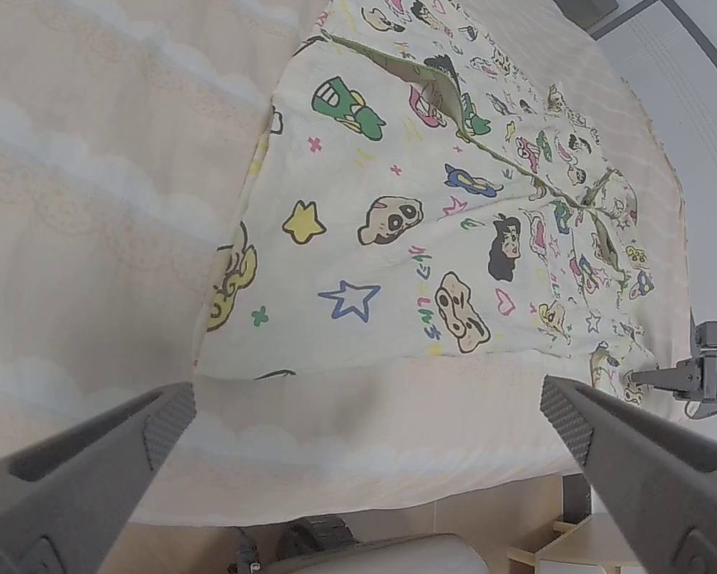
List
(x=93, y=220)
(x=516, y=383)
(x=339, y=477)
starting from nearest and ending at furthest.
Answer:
(x=93, y=220)
(x=339, y=477)
(x=516, y=383)

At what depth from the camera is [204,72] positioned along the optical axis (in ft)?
0.503

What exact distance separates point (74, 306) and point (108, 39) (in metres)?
0.119

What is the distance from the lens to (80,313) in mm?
111

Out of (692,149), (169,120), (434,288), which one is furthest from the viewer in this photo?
(692,149)

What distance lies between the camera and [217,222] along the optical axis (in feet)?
0.479

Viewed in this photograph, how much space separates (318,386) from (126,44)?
17.8 centimetres

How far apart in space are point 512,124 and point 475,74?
0.066 meters

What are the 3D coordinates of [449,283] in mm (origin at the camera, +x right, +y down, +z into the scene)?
(54, -1, 218)

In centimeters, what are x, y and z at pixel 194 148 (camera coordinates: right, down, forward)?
(-7.2, -5.8, 14.5)

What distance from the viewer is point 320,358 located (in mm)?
160

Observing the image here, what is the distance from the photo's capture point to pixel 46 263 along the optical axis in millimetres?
105

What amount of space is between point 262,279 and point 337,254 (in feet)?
0.126

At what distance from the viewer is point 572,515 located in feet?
3.435

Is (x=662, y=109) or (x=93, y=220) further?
(x=662, y=109)

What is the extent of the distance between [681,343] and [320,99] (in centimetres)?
85.2

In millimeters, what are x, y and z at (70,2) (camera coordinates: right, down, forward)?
(-138, -123, 111)

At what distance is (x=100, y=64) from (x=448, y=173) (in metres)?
0.224

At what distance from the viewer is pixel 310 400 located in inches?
6.30

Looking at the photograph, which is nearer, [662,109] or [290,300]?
[290,300]

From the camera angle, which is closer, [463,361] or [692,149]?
[463,361]

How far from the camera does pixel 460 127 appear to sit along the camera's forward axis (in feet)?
0.905

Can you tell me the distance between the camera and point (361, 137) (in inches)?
7.78
